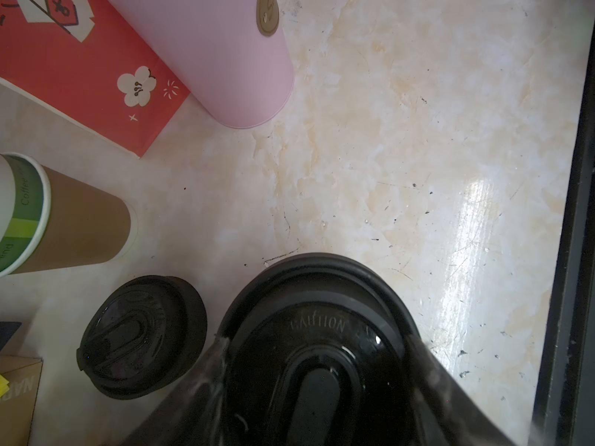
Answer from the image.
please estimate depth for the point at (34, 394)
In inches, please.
10.5
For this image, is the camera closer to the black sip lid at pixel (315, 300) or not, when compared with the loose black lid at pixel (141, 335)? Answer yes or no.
Yes
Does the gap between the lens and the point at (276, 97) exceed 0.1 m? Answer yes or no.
Yes
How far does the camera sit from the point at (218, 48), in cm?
17.4
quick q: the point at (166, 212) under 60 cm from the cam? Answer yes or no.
Yes
